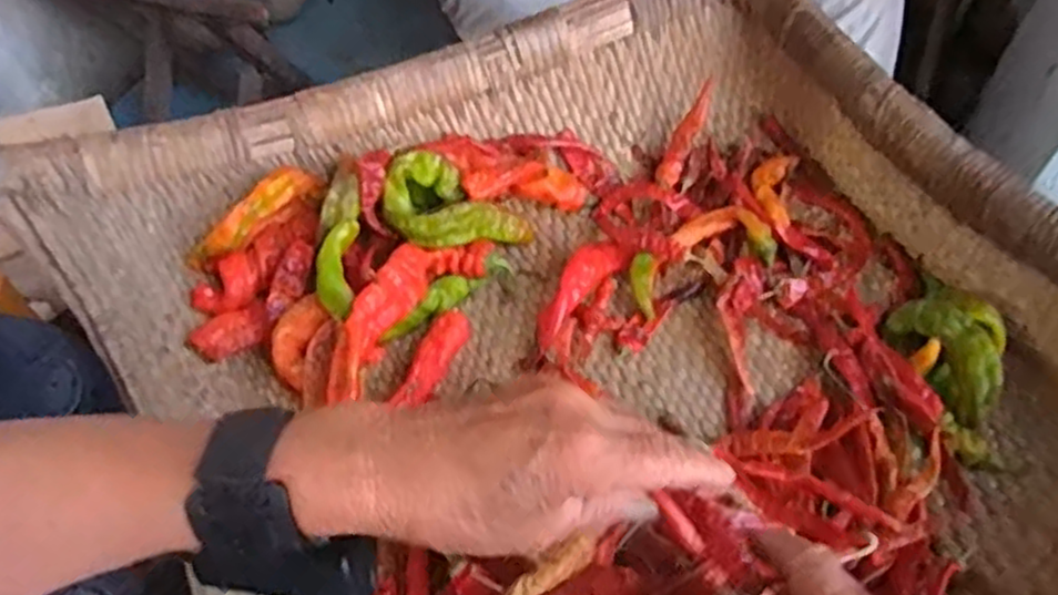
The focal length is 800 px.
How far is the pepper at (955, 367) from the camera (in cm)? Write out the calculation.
Endpoints: (889, 312), (982, 425)
Actual size ≈ 10.4 cm
Apparent size = √((982 − 889)² + (425 − 312)²) = 146 px
Distance = focal length × actual size ÷ apparent size = 800 × 10.4 ÷ 146 = 57.0 cm
